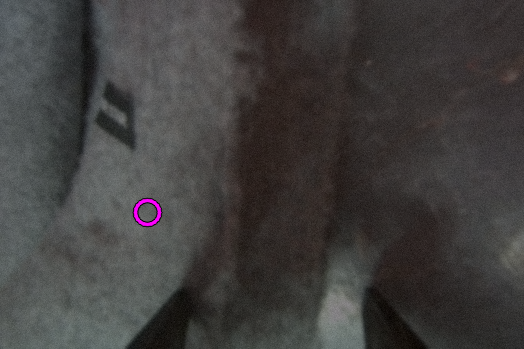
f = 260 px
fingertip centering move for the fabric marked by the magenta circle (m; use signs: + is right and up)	-0.046, +0.030
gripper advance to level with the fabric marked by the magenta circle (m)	0.012
